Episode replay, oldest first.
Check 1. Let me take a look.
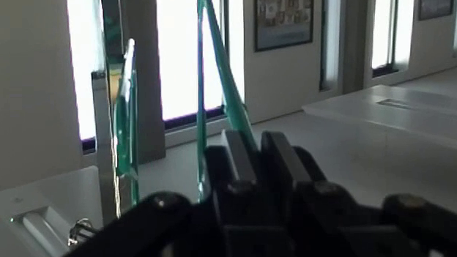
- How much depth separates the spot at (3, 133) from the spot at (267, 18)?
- 1.59 m.
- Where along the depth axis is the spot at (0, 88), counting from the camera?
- 3.40 m.
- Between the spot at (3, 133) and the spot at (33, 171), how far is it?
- 0.39 m.
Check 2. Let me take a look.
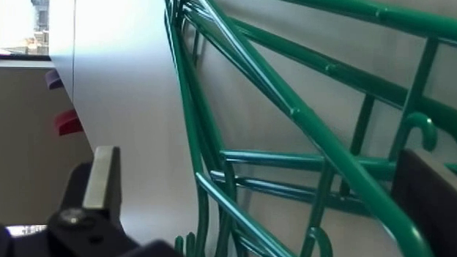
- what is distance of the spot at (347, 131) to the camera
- 0.27 m.
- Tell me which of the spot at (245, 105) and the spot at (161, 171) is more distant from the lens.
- The spot at (161, 171).
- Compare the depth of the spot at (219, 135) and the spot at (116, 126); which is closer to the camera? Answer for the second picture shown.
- The spot at (219, 135).
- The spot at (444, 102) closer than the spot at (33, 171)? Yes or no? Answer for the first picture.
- No.
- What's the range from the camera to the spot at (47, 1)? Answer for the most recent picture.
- 3.33 m.
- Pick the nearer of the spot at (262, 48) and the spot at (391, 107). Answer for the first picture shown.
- The spot at (391, 107).
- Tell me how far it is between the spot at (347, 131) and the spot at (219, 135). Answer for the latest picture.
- 0.14 m.
